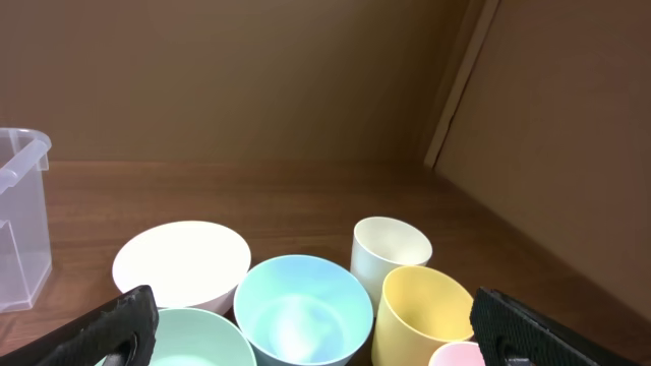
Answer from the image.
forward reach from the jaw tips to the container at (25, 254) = 15 centimeters.
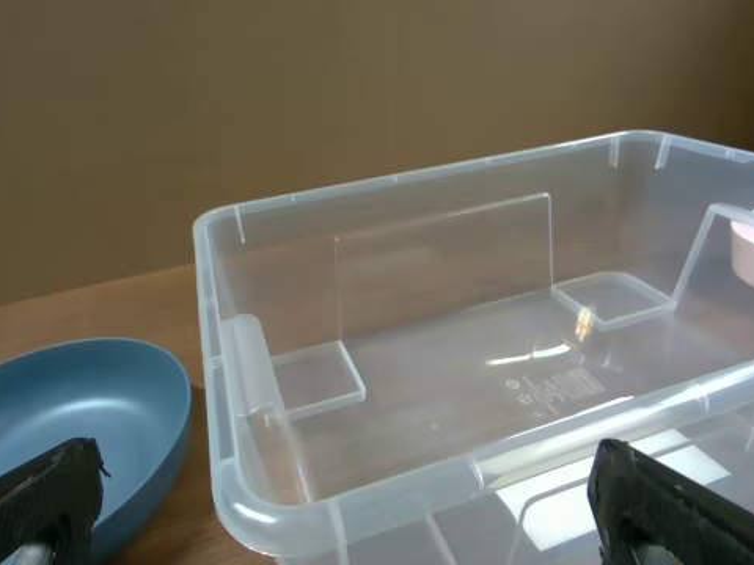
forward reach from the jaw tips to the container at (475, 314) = 32 centimeters.
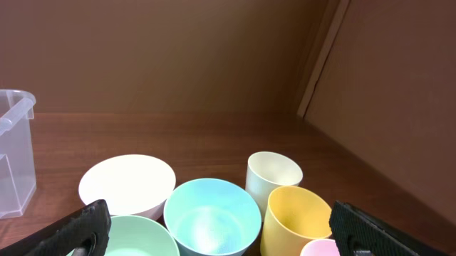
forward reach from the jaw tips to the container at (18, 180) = 15 centimeters.
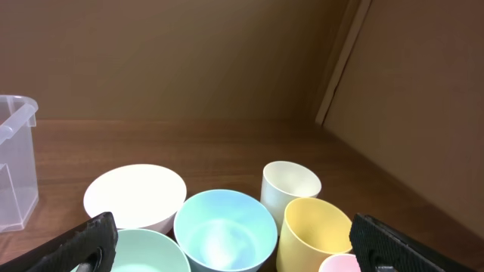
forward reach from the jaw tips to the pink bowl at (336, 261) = 8 centimeters.
